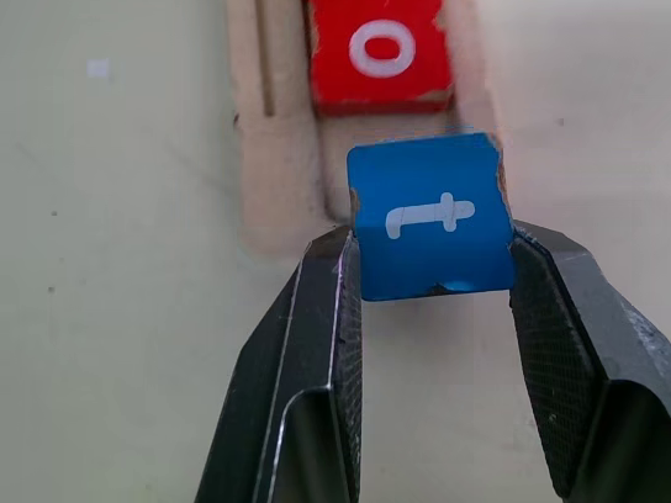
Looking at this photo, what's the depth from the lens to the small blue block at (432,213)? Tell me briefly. Looks like 95 millimeters.
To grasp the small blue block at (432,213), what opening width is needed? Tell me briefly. It's about 30 millimeters across.
